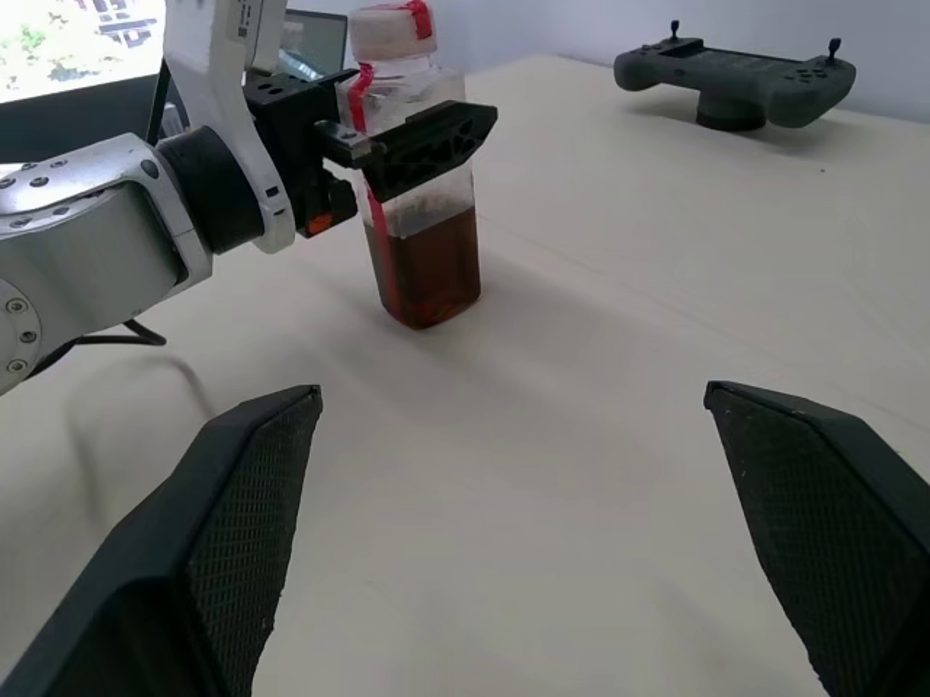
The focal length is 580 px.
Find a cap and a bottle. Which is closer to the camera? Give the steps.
Cap: at (385, 32), depth: about 25.3 cm
Bottle: at (422, 233), depth: about 30.6 cm
Comparison: 25.3 < 30.6
Closer to the camera: cap
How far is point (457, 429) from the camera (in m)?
0.27
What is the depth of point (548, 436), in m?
0.26
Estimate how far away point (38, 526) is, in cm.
24.7
